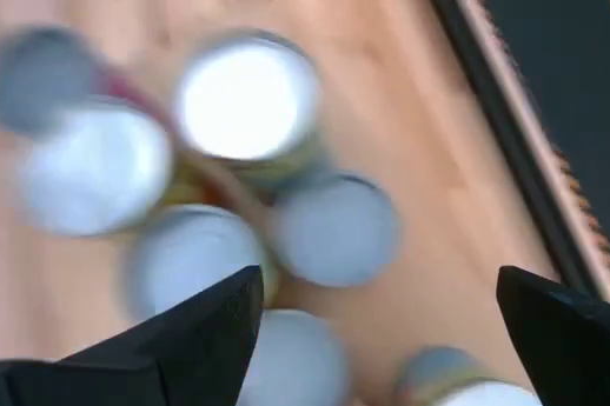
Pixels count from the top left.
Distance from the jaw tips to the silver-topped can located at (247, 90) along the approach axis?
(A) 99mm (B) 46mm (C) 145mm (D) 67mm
A

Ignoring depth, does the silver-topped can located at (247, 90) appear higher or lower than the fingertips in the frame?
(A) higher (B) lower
A

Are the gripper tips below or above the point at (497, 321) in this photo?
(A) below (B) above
B

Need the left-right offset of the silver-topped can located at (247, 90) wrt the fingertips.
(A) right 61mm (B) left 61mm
B

